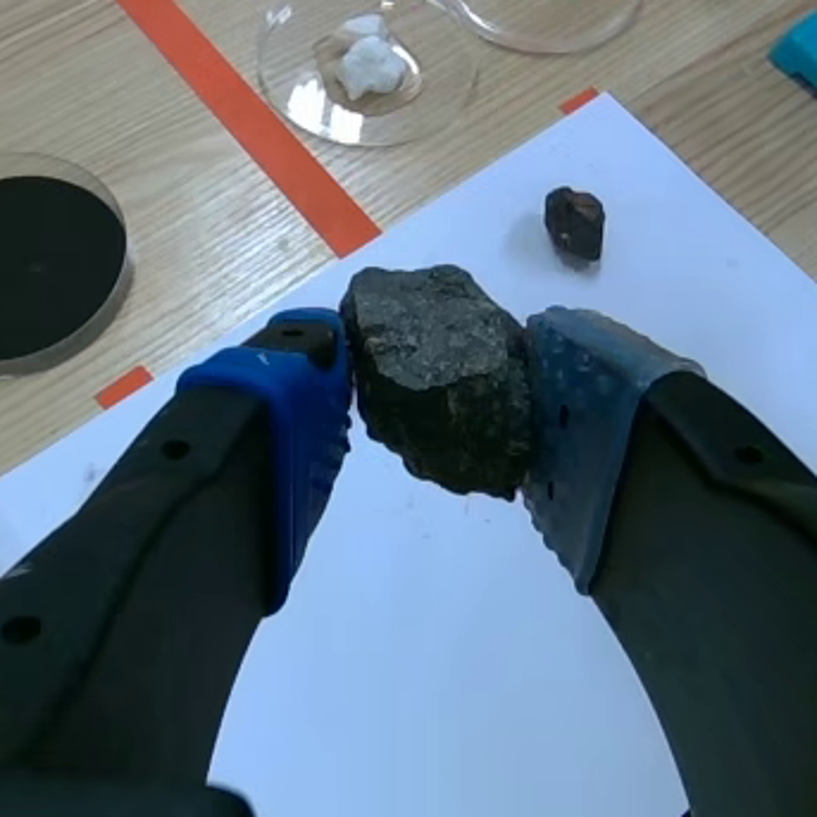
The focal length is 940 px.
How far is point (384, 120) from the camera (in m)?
0.370
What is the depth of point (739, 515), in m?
0.095
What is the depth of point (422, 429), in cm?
14.4
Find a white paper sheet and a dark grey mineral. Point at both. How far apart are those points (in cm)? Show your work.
White paper sheet: pixel (444, 746), depth: about 27.0 cm
Dark grey mineral: pixel (575, 215), depth: about 33.3 cm
Difference across the image: about 17.2 cm
Depth difference = 33.3 - 27.0 = 6.3 cm
Distance = sqrt(difference across the image^2 + depth difference^2) = sqrt(17.2^2 + 6.3^2) = 18.3 cm
